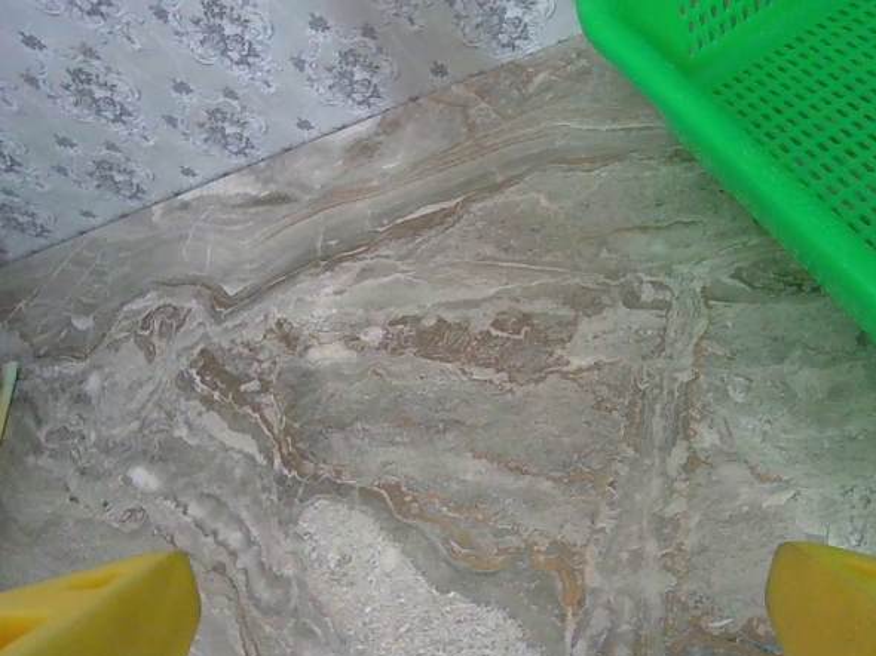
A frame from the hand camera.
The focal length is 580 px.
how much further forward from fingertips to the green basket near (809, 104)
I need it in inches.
About 10.5 inches, forward only.
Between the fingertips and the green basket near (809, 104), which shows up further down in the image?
In the image, the fingertips appear further down.
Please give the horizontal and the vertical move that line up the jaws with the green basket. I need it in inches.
About 7.1 inches right and 2.5 inches up.
